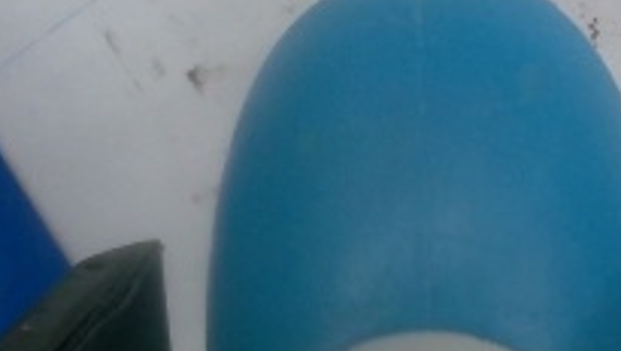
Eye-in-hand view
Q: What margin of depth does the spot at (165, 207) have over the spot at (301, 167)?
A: 16.5 cm
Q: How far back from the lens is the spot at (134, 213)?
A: 24.6 cm
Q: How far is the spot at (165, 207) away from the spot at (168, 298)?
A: 3.5 cm
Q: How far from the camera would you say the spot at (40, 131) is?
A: 24.7 cm
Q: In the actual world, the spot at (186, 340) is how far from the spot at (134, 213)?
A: 5.2 cm
